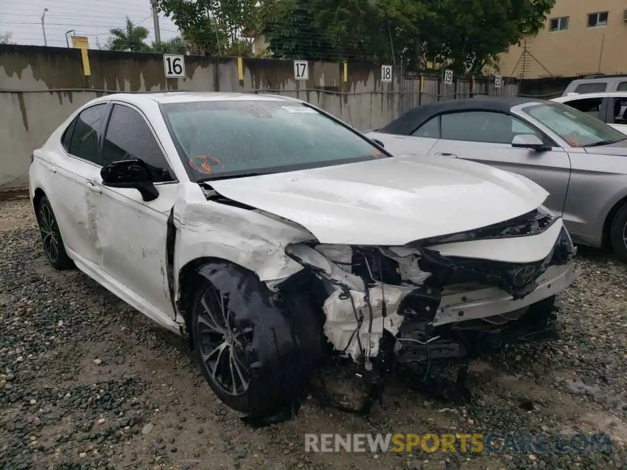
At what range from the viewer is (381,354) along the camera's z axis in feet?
7.21

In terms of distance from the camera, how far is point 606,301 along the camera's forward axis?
3855 millimetres

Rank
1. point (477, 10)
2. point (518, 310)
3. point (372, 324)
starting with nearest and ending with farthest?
point (372, 324), point (518, 310), point (477, 10)

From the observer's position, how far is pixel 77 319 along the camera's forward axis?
3.76 m

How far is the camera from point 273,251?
226 centimetres

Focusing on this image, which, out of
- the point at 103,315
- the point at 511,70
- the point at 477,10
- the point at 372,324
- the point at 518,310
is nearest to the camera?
the point at 372,324

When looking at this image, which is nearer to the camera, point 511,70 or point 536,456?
point 536,456

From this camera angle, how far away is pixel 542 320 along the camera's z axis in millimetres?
2703

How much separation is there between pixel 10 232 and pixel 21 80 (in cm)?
309

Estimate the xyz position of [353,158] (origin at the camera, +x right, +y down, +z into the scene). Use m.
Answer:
(0.27, -0.51, 3.43)

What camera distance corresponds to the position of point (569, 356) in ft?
10.1

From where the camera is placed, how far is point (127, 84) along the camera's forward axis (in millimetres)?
8906

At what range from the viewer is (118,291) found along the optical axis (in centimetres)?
341

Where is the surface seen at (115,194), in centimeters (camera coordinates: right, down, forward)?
(-123, -25, 320)

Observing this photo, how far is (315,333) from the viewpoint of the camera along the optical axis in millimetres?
2330

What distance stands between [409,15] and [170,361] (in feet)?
48.0

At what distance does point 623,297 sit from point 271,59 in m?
8.82

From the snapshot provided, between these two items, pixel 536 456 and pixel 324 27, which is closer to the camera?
pixel 536 456

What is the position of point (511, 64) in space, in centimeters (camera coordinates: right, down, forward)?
(1098, -949, 2869)

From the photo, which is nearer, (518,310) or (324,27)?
(518,310)

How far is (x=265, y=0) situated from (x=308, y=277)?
14958 mm

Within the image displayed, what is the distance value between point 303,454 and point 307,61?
10.3m

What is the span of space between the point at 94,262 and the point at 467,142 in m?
3.90
